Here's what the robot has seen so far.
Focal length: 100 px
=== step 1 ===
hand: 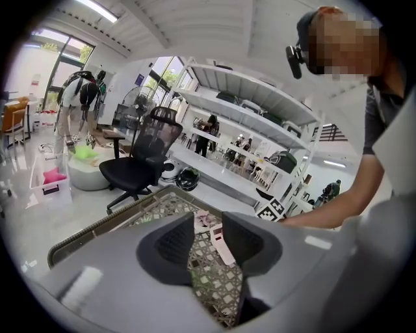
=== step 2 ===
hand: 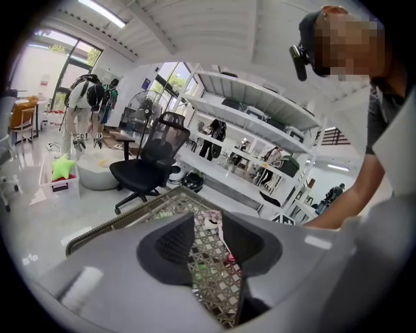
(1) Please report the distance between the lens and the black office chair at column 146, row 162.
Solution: about 1.06 m
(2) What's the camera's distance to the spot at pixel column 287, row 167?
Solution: about 1.03 m
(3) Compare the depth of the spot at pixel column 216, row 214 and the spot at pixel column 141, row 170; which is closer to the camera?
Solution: the spot at pixel column 216, row 214
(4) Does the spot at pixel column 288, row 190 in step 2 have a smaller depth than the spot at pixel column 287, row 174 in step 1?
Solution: no
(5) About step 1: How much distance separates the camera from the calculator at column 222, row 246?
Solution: about 0.29 m
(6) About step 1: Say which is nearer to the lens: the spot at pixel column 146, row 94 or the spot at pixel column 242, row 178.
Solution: the spot at pixel column 242, row 178
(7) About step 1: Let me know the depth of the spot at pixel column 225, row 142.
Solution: about 1.06 m
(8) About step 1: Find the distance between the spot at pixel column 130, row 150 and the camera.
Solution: about 1.61 m
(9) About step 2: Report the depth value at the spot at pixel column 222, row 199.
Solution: about 1.61 m
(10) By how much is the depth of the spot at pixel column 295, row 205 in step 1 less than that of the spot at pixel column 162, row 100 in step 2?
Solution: 2.33 m
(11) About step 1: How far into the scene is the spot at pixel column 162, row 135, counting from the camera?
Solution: about 1.00 m
